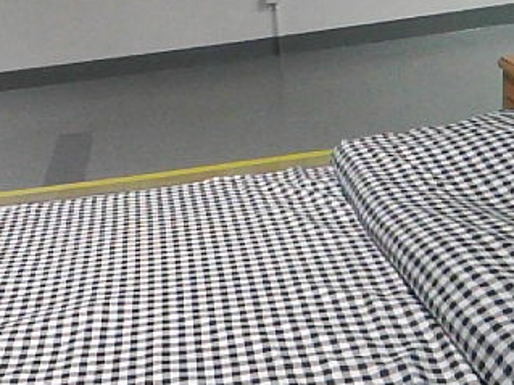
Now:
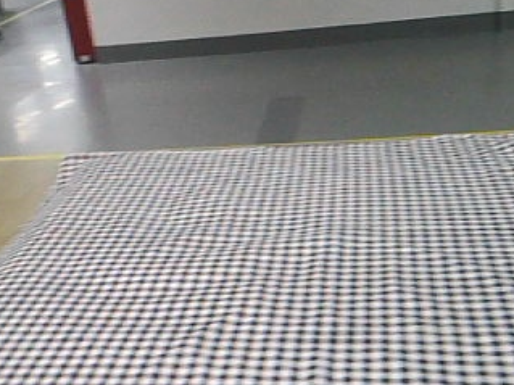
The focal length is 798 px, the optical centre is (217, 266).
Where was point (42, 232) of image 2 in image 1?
out of view
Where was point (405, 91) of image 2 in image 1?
[193, 119]
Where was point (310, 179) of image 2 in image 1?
[75, 239]
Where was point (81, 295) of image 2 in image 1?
out of view
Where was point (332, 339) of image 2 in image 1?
out of view
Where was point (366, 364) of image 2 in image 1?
out of view
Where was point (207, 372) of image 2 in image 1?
out of view
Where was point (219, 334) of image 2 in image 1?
out of view
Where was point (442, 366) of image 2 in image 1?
out of view
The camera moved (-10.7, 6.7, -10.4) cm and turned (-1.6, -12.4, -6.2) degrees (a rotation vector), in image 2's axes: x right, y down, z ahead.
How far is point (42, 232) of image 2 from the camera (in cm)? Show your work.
Same point in image 1: out of view, so can't triangulate
Depth by eye ≈ 139.2 cm
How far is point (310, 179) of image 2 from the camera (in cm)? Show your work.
Same point in image 1: (75, 239)
Lens distortion: small
Without the rotation = (75, 239) rotated by (1.6, 12.4, 6.2) degrees = (254, 211)
Parallax in x = 254 − 310 = -56 px
Pixels from centre = 254 − 217 = 37 px
Depth = (focal length × move right − pixels from centre × move ahead) ÷ parallax = (798 × (-10.7) − 37 × (-10.4)) ÷ (-56) = (-8538.6 − (-384.8)) ÷ (-56) = -8153.8 ÷ (-56) = 145.6 cm
